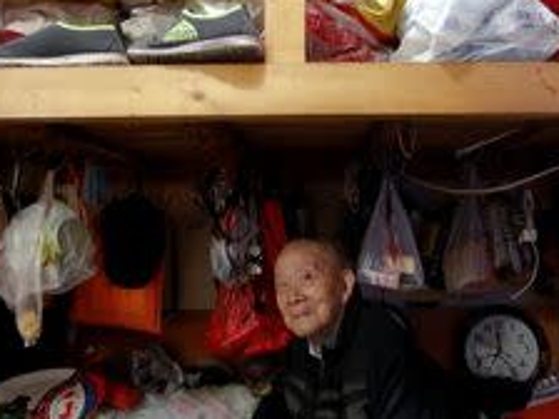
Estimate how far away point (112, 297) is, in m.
1.700
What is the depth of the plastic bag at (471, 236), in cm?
171.9
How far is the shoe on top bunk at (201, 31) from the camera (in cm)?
97.8
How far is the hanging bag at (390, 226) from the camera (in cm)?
150.4
